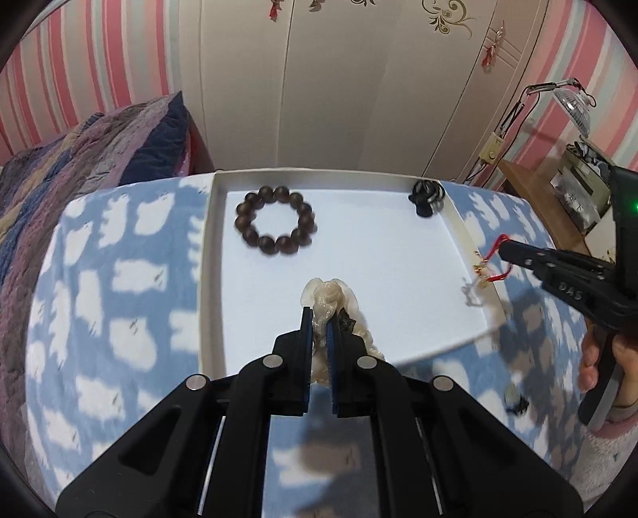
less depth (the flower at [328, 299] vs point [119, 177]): The flower at [328, 299].
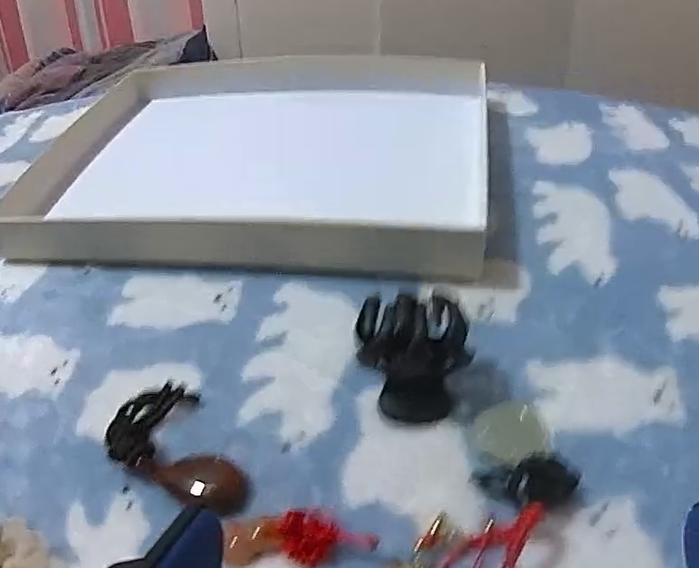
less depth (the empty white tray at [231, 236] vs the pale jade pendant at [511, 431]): The pale jade pendant.
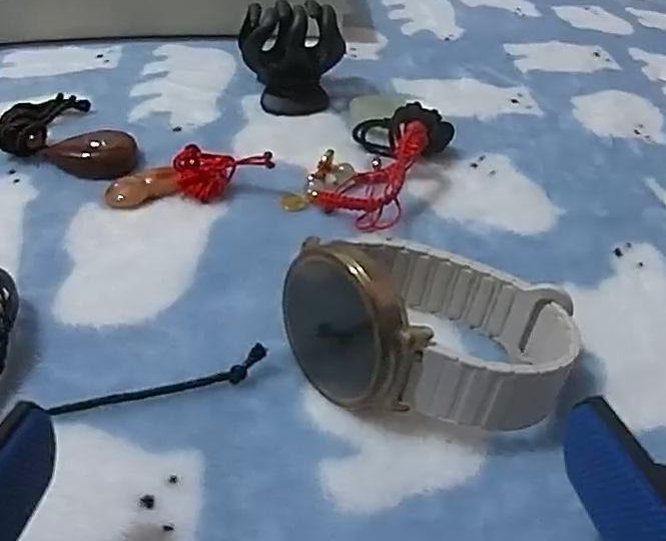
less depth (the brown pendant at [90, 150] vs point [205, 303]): Point [205, 303].
